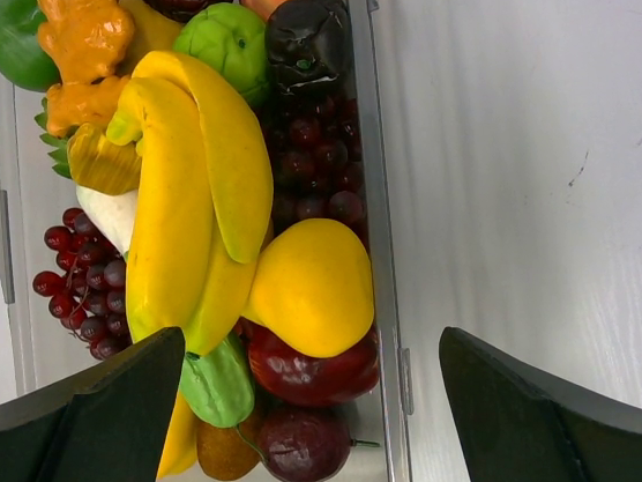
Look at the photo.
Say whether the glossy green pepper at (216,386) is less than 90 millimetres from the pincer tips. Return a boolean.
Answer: False
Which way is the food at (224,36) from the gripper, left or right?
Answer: Left, judging by the image.
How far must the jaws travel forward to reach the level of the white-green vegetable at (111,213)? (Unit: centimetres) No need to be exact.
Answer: 16 centimetres from the fingertips.
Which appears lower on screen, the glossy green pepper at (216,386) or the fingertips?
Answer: In the 2D image, the glossy green pepper at (216,386) appears lower than the fingertips.
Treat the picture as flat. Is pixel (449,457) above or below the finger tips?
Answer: Pixel (449,457) appears below the finger tips in the picture.
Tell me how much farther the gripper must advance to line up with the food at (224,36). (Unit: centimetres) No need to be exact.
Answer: About 20 centimetres along the axis.
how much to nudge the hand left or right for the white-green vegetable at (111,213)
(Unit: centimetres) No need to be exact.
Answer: 14 centimetres left to line up with the white-green vegetable at (111,213).
